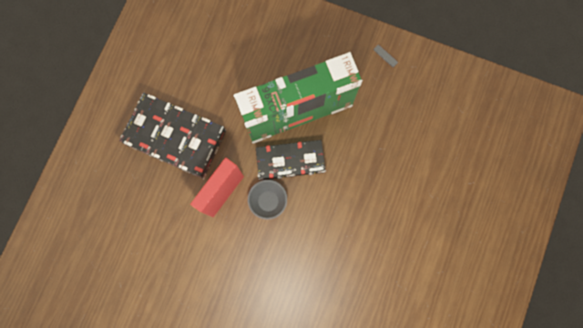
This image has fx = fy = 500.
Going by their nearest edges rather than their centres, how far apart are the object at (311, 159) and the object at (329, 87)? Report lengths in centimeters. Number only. 1.7
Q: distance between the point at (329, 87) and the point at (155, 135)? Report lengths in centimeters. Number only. 39.5
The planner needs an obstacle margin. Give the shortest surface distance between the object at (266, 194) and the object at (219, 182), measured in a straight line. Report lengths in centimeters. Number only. 3.4
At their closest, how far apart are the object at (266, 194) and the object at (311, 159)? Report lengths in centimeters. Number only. 1.0
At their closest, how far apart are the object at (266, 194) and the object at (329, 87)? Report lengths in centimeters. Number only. 9.4
